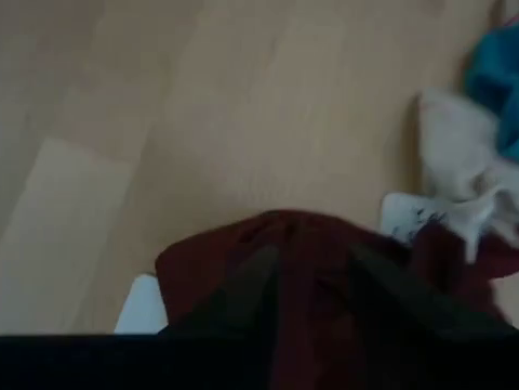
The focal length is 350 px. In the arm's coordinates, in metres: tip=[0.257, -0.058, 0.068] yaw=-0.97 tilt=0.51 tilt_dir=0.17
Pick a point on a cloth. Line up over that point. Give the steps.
Cloth: at (313, 282)
Spot straight below the gripper: (270, 251)
Gap right in the picture: about 0.020 m
Gap up in the picture: about -0.015 m
Picture right, in the arm's axes = (cos(yaw), sin(yaw)) = (cos(-0.97), sin(-0.97)) = (0.565, -0.825)
Picture up, in the arm's axes = (-sin(yaw), cos(yaw)) = (0.825, 0.565)
Move = gap right * picture right + gap up * picture up = 0.020 * (0.565, -0.825) + (-0.015) * (0.825, 0.565) = (-0.001, -0.025) m
Target = tip + move = (0.257, -0.058) + (-0.001, -0.025) = (0.256, -0.083) m
Distance to move = sqrt((-0.001)^2 + (-0.025)^2) = 0.025 m
Lined up before moving (within 0.02 m)? 0.025 >= 0.02, so no
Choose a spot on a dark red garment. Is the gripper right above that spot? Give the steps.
Dark red garment: at (301, 244)
Spot straight below the gripper: (270, 251)
Gap right in the picture: about 0.014 m
Gap up in the picture: about 0.004 m
Picture right, in the arm's axes = (cos(yaw), sin(yaw)) = (cos(-0.97), sin(-0.97)) = (0.565, -0.825)
Picture up, in the arm's axes = (-sin(yaw), cos(yaw)) = (0.825, 0.565)
Move = gap right * picture right + gap up * picture up = 0.014 * (0.565, -0.825) + 0.004 * (0.825, 0.565) = (0.011, -0.009) m
Target = tip + move = (0.257, -0.058) + (0.011, -0.009) = (0.268, -0.067) m
Distance to move = sqrt(0.011^2 + (-0.009)^2) = 0.014 m
Lined up (within 0.02 m)? 0.014 < 0.02, so yes
